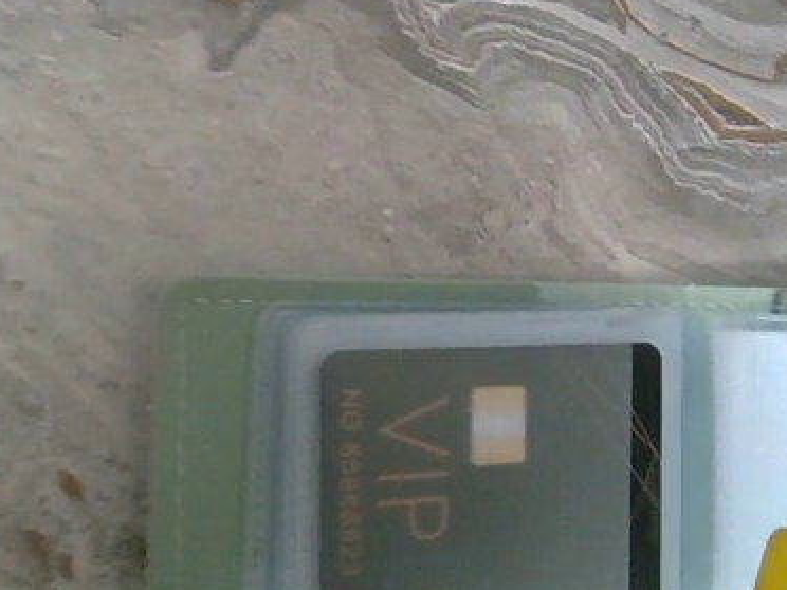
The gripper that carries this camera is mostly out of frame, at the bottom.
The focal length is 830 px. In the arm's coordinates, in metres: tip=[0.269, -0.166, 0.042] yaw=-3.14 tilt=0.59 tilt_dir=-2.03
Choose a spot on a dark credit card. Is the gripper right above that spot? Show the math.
Dark credit card: at (489, 572)
Going straight down, the gripper lands at: (296, 532)
Offset right in the image ≈ 0.027 m
Offset up in the image ≈ -0.007 m
Image right, in the arm's axes = (cos(yaw), sin(yaw)) = (cos(-3.14), sin(-3.14)) = (-1.000, -0.002)
Image up, in the arm's axes = (-sin(yaw), cos(yaw)) = (0.002, -1.000)
Move = offset right · image right + offset up · image up = 0.027 · (-1.000, -0.002) + (-0.007) · (0.002, -1.000) = (-0.027, 0.007) m
New position = tip + move = (0.269, -0.166) + (-0.027, 0.007) = (0.242, -0.159) m
Length of the move = √((-0.027)² + 0.007²) = 0.028 m
Lined up (within 0.02 m)? 0.028 ≥ 0.02, so no
